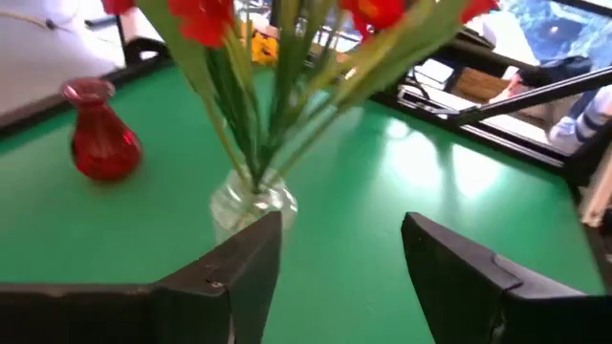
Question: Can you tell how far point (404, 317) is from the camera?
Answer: I'd say 30.4 cm.

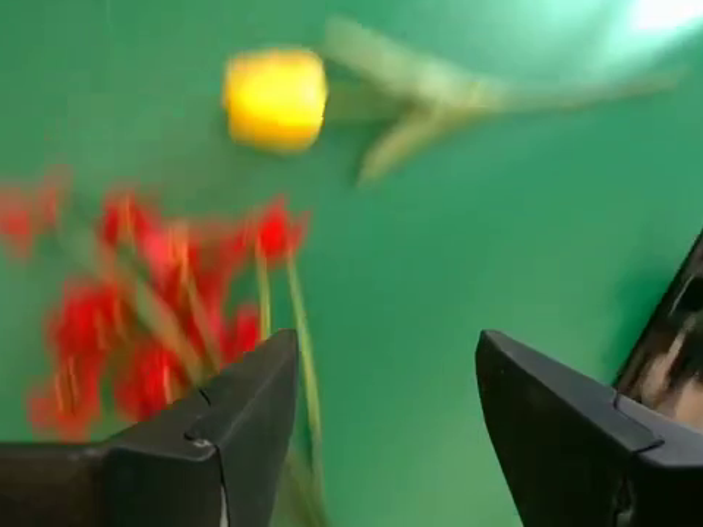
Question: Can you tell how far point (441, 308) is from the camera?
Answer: I'd say 28.7 cm.

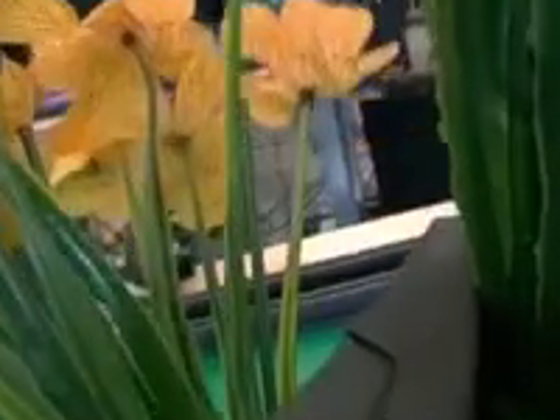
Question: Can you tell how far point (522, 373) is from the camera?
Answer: I'd say 8.5 cm.

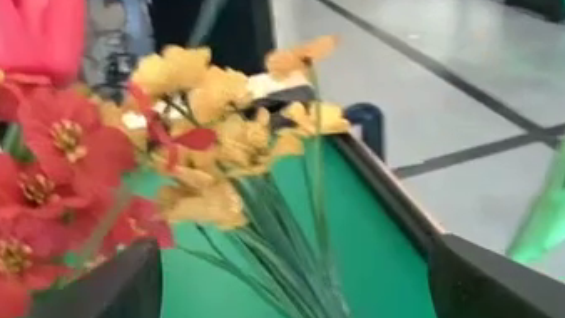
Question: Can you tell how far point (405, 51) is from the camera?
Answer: I'd say 326.2 cm.

